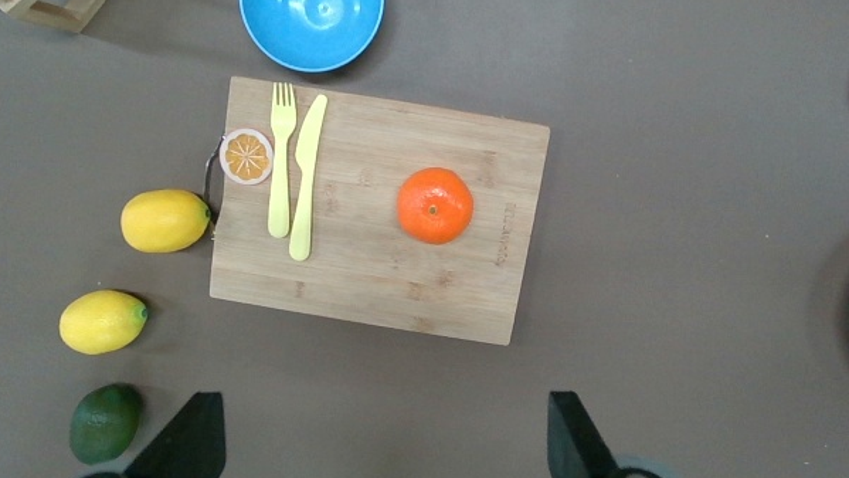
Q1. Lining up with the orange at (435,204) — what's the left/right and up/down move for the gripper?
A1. 22 millimeters right and 24 millimeters up

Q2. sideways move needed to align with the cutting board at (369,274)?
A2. 47 millimeters left

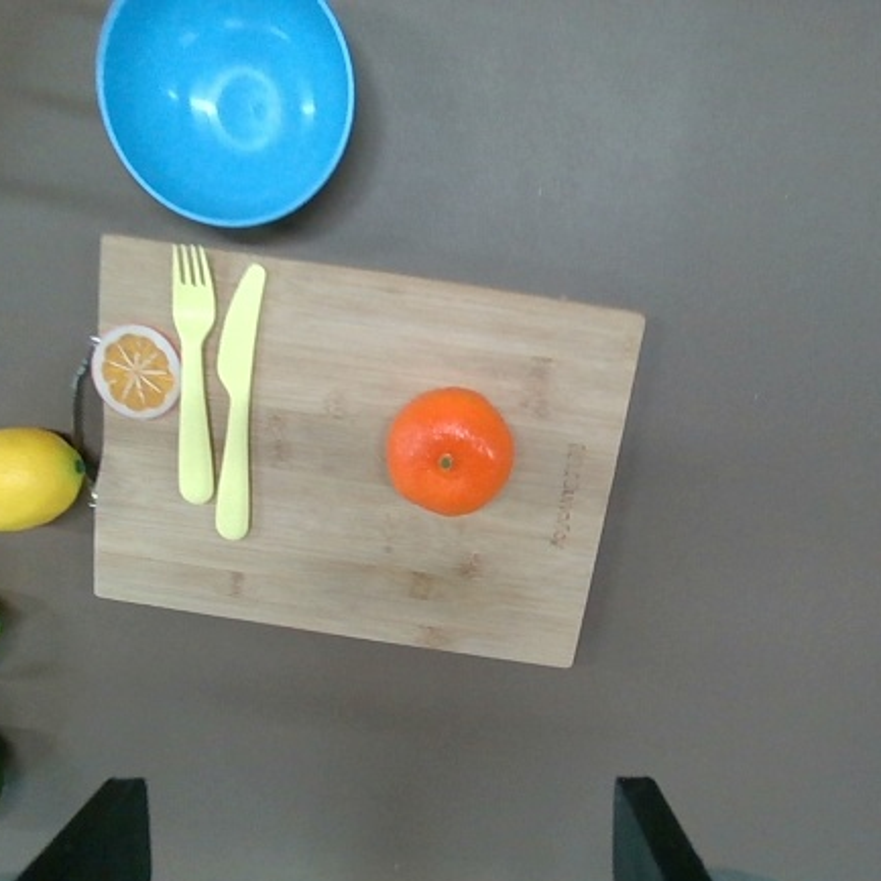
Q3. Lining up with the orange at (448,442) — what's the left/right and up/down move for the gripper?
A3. 18 millimeters right and 68 millimeters up

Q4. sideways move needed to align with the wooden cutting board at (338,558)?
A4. 53 millimeters left

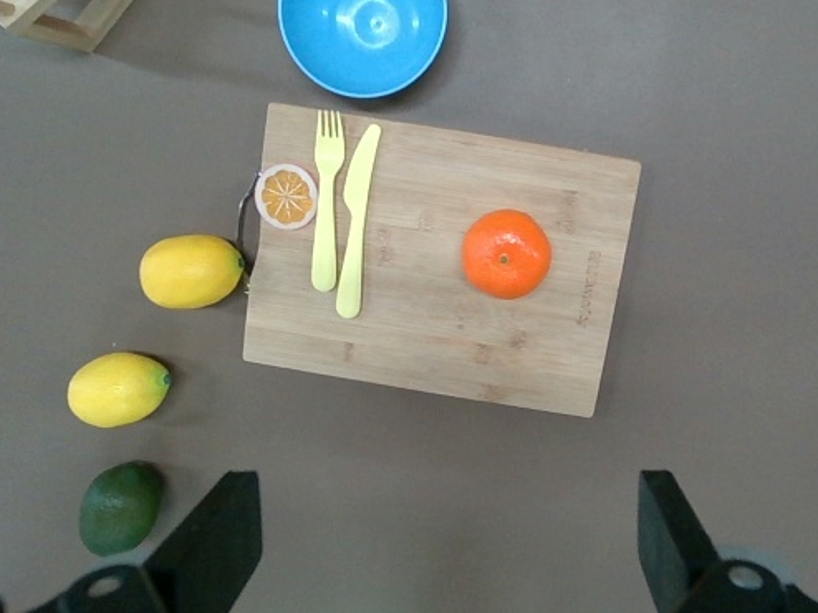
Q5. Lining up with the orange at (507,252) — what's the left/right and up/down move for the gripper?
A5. 22 millimeters right and 24 millimeters up

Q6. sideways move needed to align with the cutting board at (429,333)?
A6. 47 millimeters left

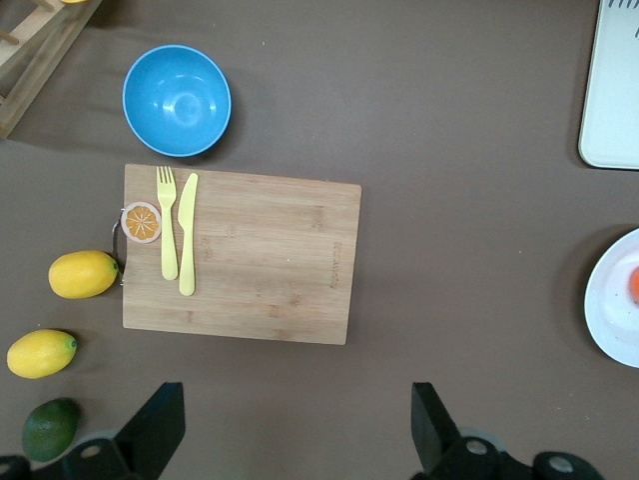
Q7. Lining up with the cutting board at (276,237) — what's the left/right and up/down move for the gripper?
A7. 57 millimeters left and 38 millimeters up

